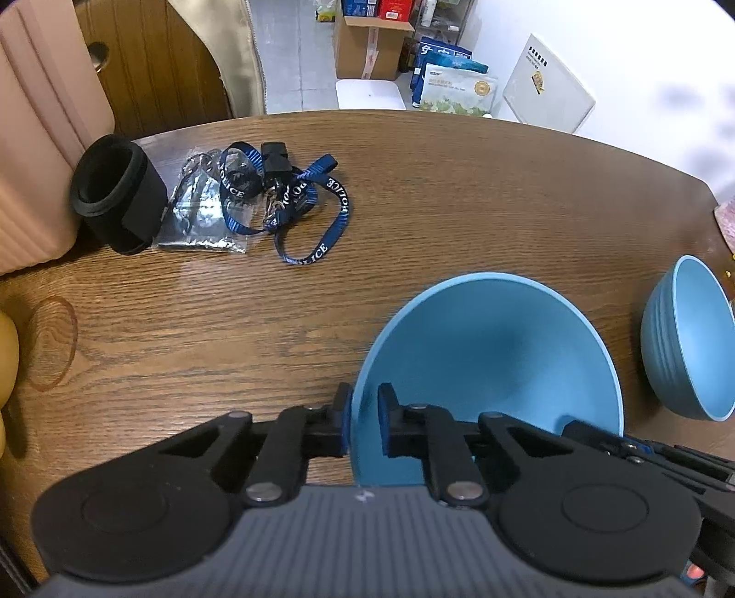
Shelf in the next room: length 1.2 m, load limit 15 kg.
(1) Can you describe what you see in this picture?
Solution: A black gripper is over a wooden table with a large blue bowl, more blue bowls at the right, a dark blue lanyard with white lettering, a clear plastic bag and a black hollow cylinder, with boxes and packages on the floor beyond.
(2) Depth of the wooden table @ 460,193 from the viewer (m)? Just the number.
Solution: 0.275
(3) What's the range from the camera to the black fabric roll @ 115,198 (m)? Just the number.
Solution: 0.169
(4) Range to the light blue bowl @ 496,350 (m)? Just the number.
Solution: 0.191
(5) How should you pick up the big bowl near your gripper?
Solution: Grip its rim gently
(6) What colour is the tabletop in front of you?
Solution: Brown
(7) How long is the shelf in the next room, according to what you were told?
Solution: 1.2 m
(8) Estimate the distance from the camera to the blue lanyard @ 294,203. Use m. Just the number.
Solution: 0.232
